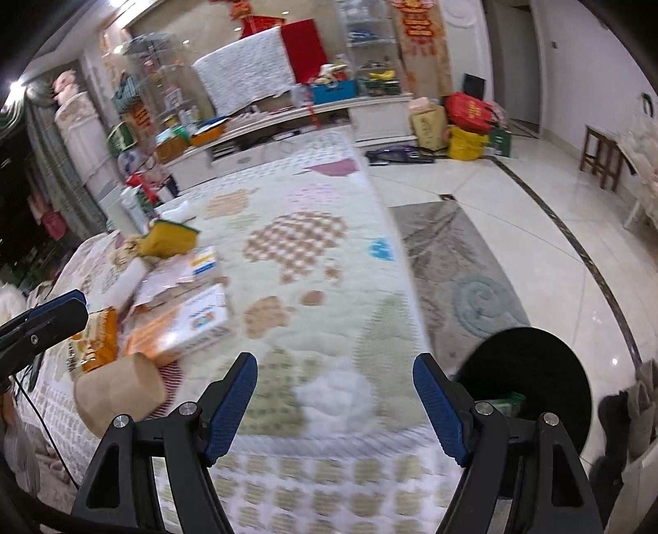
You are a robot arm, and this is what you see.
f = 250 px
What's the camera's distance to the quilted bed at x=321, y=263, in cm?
26.7cm or so.
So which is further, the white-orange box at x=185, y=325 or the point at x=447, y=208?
The point at x=447, y=208 sits farther back.
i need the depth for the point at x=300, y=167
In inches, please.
Depth: 18.7in.
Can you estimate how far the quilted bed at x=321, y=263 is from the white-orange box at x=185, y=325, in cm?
15.5cm or so.
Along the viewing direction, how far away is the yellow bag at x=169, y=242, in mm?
Somewhere near 274mm.
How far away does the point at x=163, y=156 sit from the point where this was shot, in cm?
Maybe 145.8cm.
